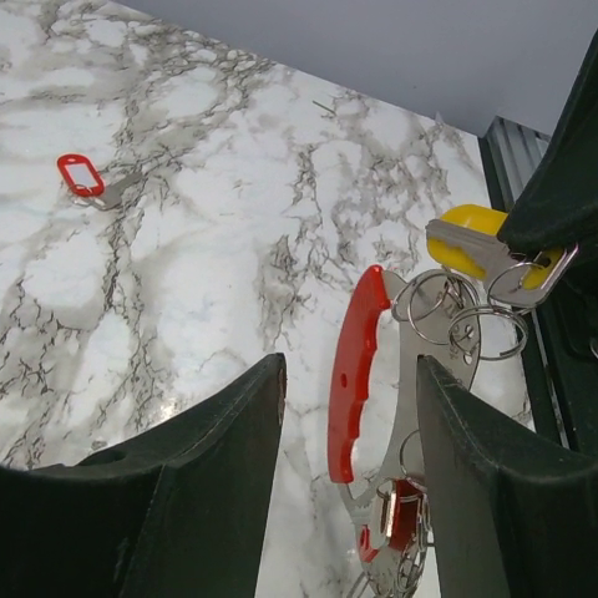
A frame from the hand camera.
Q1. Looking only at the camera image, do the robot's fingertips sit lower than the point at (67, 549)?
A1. No.

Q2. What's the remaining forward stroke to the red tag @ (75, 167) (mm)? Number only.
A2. 230

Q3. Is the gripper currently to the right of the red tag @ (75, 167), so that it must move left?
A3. Yes.

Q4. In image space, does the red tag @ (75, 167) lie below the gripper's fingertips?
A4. No.

